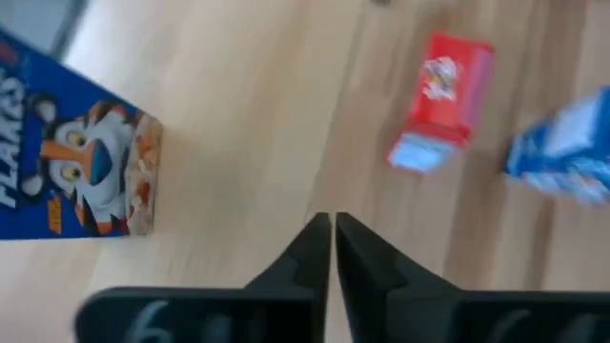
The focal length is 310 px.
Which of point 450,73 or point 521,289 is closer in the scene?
point 450,73

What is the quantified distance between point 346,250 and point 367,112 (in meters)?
0.27

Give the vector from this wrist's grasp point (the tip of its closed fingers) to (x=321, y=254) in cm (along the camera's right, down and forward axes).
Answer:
(-0.7, 0.0, -3.7)

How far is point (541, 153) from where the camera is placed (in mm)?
252

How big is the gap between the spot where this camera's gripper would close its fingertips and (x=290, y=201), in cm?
10.5

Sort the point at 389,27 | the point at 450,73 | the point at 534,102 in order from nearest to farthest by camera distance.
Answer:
the point at 450,73, the point at 534,102, the point at 389,27

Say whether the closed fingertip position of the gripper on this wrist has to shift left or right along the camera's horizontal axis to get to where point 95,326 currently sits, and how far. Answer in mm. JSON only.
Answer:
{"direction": "left", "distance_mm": 35}

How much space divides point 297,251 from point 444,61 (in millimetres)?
188

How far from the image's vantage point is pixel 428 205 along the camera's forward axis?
305 mm

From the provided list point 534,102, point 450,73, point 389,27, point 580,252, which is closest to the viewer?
point 450,73

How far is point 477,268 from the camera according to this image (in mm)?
288

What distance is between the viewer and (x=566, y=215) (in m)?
0.29

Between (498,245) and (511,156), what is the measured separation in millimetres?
87

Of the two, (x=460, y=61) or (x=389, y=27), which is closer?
(x=460, y=61)

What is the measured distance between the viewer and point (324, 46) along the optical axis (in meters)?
0.24

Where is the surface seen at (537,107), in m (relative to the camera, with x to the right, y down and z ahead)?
(0.233, -0.068, 0.309)

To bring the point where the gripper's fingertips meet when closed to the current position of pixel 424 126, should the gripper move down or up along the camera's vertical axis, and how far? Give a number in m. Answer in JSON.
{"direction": "up", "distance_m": 0.050}

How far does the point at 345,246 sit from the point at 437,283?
2.9 cm

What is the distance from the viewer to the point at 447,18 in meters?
0.34

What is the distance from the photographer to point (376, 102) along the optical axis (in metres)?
0.33

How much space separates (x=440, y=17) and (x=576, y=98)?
0.526 feet

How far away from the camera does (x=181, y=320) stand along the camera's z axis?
3.5 centimetres

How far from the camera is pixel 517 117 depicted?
1.017ft

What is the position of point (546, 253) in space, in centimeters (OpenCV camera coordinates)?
(22.1, 7.4, 28.2)

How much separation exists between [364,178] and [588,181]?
176 mm

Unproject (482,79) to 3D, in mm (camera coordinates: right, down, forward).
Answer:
(114, -61, 199)

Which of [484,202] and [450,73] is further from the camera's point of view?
[484,202]
